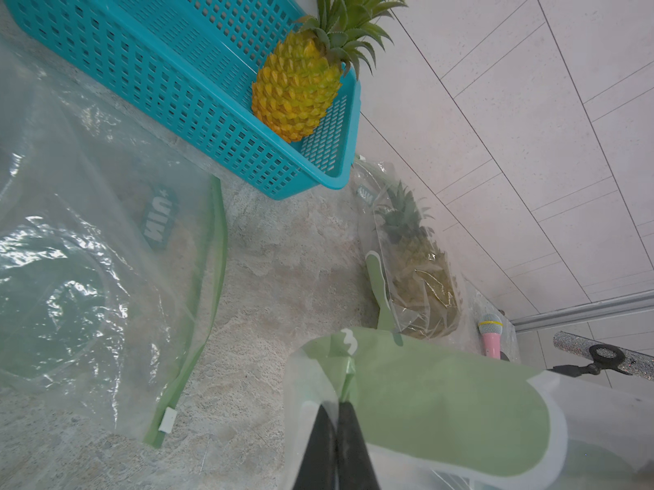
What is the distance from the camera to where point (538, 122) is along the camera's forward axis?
0.435 m

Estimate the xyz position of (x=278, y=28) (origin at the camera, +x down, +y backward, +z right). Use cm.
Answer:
(-28.6, -40.3, -6.8)

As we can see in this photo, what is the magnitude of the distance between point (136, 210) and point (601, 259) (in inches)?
34.06

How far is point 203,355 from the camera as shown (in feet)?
0.807

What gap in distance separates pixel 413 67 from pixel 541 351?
2.560 ft

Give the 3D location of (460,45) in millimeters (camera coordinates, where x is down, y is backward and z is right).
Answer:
(-268, -395, 192)

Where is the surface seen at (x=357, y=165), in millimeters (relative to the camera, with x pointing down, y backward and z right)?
(-135, -509, 57)

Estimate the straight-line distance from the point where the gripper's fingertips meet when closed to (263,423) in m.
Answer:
0.203

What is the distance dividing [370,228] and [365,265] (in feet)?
0.223

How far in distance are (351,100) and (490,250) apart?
48.3 cm

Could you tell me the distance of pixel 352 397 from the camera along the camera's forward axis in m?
0.135

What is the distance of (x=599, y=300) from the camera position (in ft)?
2.228

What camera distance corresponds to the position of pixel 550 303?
2.386 feet

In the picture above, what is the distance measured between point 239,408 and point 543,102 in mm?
564

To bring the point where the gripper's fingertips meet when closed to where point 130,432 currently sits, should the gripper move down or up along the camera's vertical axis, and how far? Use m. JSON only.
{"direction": "down", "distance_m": 0.072}

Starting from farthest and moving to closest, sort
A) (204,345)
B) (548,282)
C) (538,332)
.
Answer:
(538,332) → (548,282) → (204,345)

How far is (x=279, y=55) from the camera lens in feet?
1.137

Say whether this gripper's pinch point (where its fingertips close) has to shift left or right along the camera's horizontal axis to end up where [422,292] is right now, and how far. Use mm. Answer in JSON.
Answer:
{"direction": "right", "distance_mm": 121}

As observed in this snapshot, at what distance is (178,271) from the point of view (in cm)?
26.0

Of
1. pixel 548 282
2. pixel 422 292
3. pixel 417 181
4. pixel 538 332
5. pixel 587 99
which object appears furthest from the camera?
pixel 538 332

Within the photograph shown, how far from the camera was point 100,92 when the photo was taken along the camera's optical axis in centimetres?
28.0

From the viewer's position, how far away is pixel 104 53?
9.63 inches

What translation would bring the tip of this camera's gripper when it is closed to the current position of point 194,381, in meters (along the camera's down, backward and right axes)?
(0.055, -0.141, -0.117)

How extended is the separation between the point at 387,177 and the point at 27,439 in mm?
511

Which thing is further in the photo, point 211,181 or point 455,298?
point 455,298

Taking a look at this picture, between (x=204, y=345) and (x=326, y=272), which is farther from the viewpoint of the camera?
(x=326, y=272)

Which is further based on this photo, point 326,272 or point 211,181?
point 326,272
